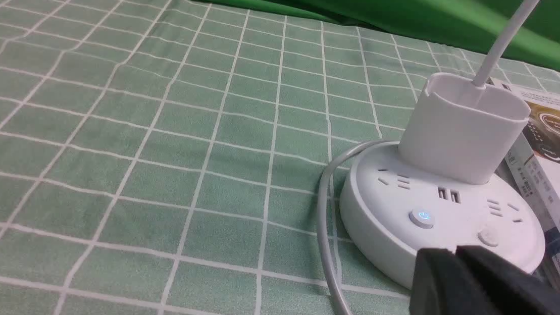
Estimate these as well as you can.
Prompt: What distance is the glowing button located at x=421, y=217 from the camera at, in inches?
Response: Close to 11.2 inches.

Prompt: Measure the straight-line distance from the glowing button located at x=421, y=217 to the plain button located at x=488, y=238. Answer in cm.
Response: Estimated: 4.3 centimeters.

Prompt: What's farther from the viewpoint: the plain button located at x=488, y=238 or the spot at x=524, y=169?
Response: I think the spot at x=524, y=169.

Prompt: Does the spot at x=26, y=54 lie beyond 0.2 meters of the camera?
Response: Yes

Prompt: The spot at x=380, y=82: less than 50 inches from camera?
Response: Yes

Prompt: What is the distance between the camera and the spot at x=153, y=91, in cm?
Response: Somewhere near 40.6 centimeters.

